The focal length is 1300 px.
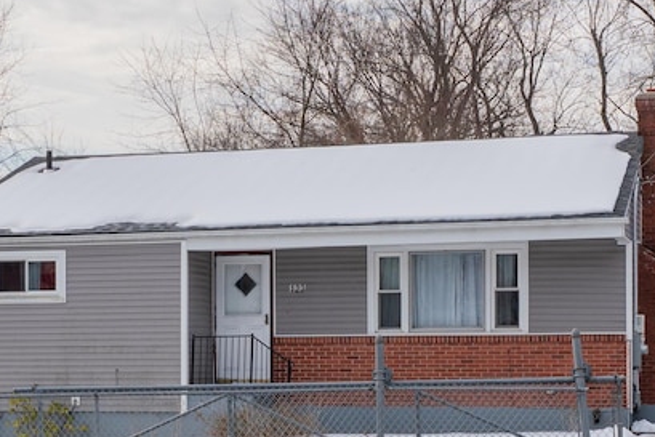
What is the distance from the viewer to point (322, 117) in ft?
132

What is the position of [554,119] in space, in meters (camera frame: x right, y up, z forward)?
(6.92, 3.02, 39.53)

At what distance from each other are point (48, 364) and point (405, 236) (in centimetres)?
576

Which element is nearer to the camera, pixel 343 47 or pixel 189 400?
pixel 189 400

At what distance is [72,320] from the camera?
1942 cm

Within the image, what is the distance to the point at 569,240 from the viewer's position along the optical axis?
17970mm

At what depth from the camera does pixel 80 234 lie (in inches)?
757

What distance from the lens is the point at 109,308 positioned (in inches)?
758

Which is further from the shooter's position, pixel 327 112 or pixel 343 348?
pixel 327 112

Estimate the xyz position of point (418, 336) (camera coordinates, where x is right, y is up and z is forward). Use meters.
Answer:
(1.30, -1.69, 18.60)

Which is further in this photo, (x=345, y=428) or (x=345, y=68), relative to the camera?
(x=345, y=68)

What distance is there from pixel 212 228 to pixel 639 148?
659cm

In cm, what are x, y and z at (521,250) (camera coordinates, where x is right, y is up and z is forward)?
(270, -45, 1817)

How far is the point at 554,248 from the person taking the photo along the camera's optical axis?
1805 centimetres

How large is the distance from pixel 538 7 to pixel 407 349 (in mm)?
18584

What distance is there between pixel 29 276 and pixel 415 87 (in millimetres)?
22176

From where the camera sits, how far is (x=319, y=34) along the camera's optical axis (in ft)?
136

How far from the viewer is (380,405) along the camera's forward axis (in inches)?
478

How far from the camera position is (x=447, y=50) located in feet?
133

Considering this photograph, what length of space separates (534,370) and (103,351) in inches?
247

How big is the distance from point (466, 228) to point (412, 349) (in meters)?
2.07
